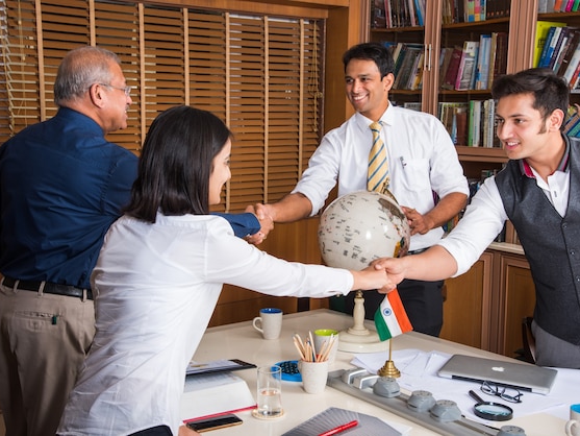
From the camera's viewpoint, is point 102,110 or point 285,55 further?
point 285,55

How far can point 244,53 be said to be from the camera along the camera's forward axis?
4603mm

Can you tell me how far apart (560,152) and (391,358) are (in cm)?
90

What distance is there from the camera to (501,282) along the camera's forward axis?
411cm

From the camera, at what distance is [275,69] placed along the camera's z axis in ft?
15.7

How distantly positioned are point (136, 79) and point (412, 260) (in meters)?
2.38

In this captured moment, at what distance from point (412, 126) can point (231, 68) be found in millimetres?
1696

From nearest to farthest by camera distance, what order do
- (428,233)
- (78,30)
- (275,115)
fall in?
1. (428,233)
2. (78,30)
3. (275,115)

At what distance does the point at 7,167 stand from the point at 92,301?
555 millimetres

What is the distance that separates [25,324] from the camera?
97.6 inches

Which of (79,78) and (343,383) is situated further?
(79,78)

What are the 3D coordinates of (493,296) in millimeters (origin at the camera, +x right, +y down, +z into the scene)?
(1164, 451, 4152)

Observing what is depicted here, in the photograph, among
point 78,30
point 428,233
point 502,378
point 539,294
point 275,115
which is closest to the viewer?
point 502,378

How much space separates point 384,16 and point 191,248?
350cm

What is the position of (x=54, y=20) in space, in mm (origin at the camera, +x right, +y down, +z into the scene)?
(-1236, -1036, 3811)

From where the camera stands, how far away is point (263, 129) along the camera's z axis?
4739 millimetres

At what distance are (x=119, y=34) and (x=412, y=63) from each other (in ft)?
6.08

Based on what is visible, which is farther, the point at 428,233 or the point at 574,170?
the point at 428,233

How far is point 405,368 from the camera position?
7.50ft

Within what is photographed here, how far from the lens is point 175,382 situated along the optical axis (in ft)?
5.58

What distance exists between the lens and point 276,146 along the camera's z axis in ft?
15.9

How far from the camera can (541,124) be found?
240cm

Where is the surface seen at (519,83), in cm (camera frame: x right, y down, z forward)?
(77, -45, 242)
